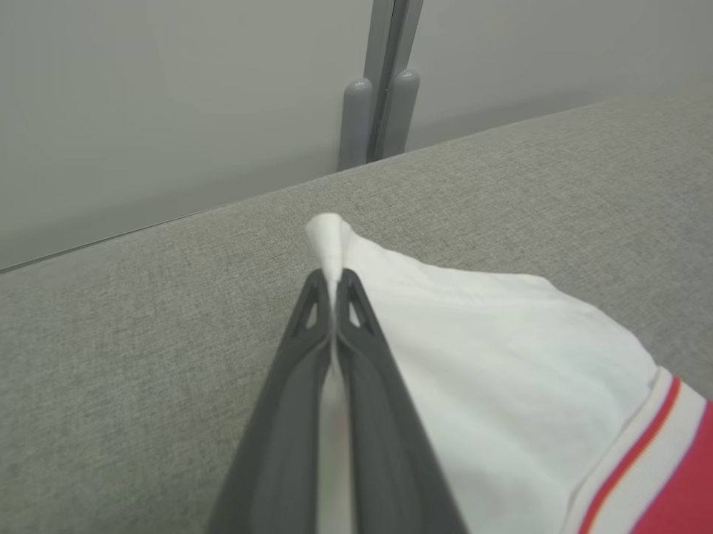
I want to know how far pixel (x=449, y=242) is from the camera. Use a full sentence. The estimated depth of pixel (x=449, y=242) from the camera is 17.8 cm.
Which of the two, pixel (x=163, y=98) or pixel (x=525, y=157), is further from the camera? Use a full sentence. Between pixel (x=163, y=98) and pixel (x=525, y=157), the one lying at greater depth is pixel (x=163, y=98).
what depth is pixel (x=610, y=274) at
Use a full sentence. Measured from the camera, pixel (x=610, y=274) is 17.1 cm away.
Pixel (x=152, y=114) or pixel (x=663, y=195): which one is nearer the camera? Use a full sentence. In the comparison between pixel (x=152, y=114) and pixel (x=663, y=195), the closer to the camera is pixel (x=663, y=195).
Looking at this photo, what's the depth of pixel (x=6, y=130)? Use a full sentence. The range from the camera to pixel (x=6, y=130) is 32.8 cm.
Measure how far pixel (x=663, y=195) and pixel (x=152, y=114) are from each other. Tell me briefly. Straight-line distance, pixel (x=663, y=195) to pixel (x=152, y=114): 44.3 cm.
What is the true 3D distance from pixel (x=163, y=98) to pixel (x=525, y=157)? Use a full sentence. From pixel (x=163, y=98) to pixel (x=525, y=157) it is 35.1 cm.
